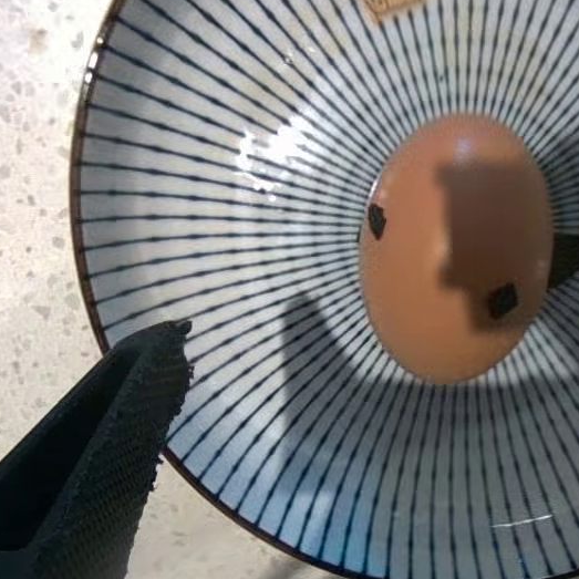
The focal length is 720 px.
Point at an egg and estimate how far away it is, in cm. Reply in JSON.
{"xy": [457, 223], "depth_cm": 14.9}
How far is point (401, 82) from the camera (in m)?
0.176
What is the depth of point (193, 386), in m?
0.187
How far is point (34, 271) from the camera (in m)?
0.194
